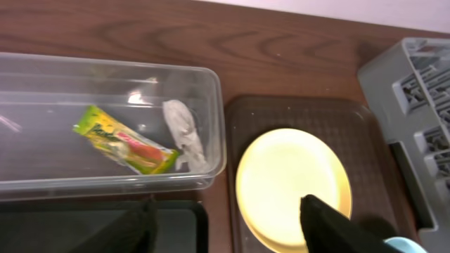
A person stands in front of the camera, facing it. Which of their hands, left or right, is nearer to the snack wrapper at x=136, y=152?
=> Right
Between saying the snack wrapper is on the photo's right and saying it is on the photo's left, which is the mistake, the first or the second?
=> The first
